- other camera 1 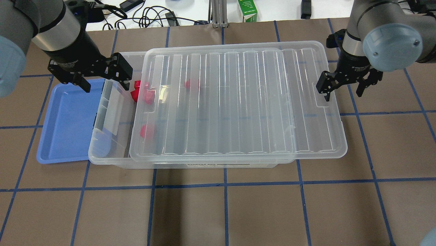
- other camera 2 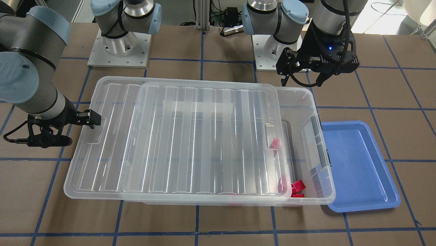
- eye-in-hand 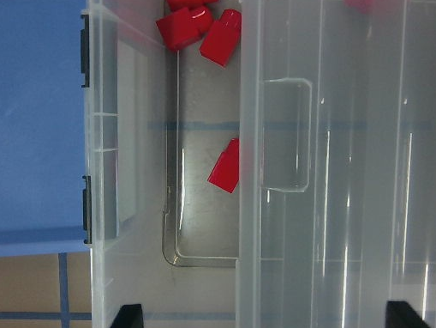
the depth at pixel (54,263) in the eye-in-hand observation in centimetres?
48.2

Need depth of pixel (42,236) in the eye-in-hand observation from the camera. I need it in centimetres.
46.9

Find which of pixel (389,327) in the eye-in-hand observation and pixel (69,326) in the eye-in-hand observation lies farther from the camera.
pixel (69,326) in the eye-in-hand observation

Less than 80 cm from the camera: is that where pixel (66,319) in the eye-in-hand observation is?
Yes.

